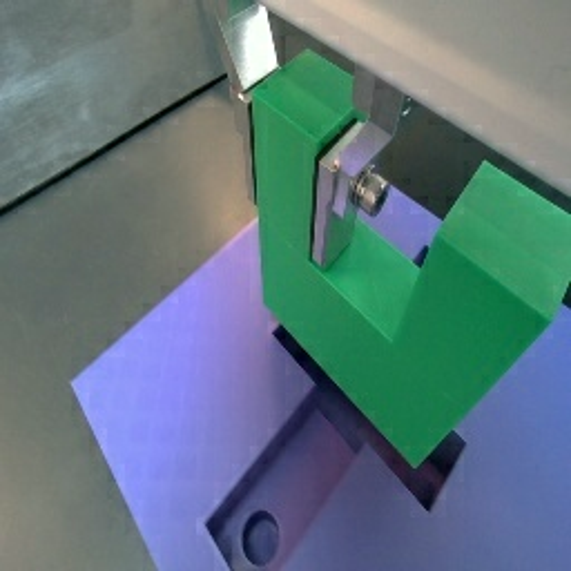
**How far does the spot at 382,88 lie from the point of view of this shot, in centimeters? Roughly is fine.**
10 centimeters.

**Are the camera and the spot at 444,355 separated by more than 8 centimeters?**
Yes.

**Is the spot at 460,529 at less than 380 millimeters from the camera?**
Yes.

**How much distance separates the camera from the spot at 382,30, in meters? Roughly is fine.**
0.07 meters.

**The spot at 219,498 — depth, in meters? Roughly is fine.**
0.16 meters.

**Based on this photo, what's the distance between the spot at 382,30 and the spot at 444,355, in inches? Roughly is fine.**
3 inches.

